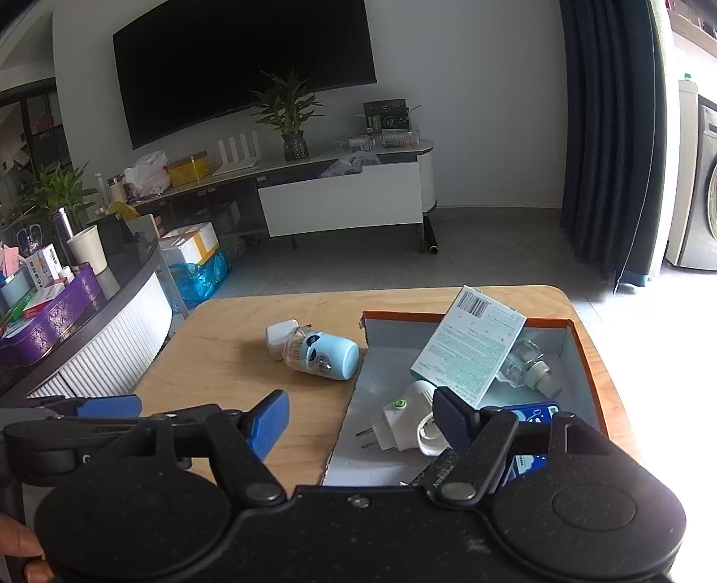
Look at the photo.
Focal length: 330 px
The actual distance between the spot at pixel x=320, y=340 and the spot at pixel x=74, y=289 is close to 46.8 cm.
Comparing how far the spot at pixel x=74, y=289 and the spot at pixel x=287, y=97 are from the camera, the nearer is the spot at pixel x=74, y=289.
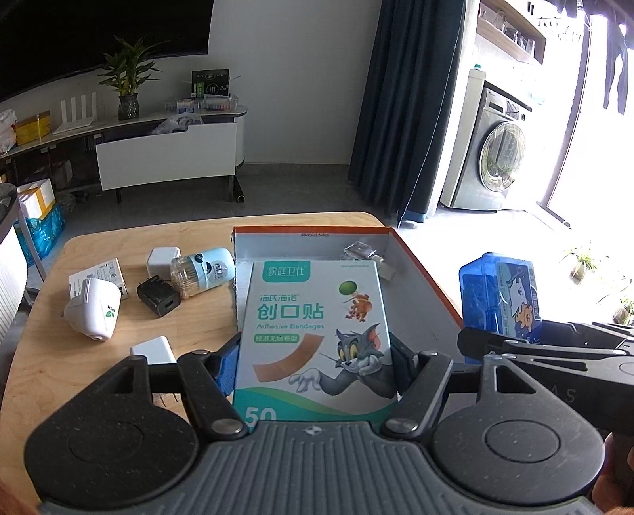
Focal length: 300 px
The actual distance between the spot at pixel x=205, y=182 and the spot at pixel x=427, y=420 is close to 156.8 cm.
Comparing how far the spot at pixel x=205, y=182 and the spot at pixel x=557, y=209 are from the camera, the nearer is the spot at pixel x=205, y=182.
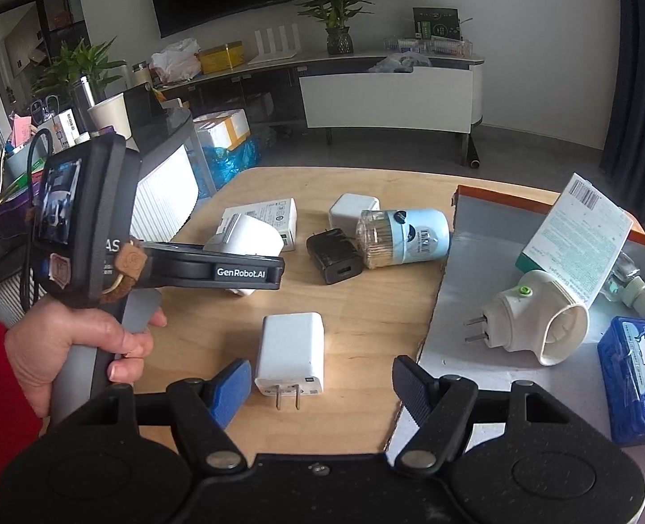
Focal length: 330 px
The actual distance between the spot at pixel x=84, y=446 and the spot at pixel x=458, y=255 is close to 27.5 cm.
Comparing how far the spot at pixel x=563, y=482 and the spot at pixel x=550, y=118 are from the camera, the nearer is the spot at pixel x=563, y=482.
